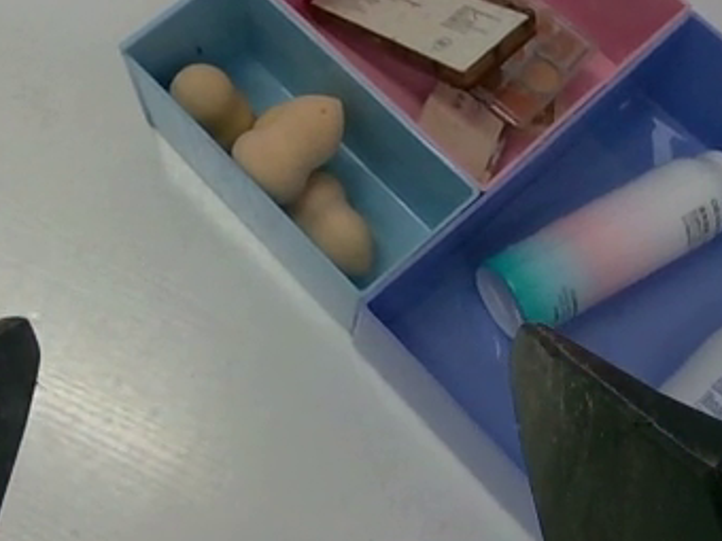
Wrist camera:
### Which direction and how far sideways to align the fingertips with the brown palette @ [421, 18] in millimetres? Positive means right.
65

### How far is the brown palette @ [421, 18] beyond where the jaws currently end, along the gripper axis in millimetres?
278

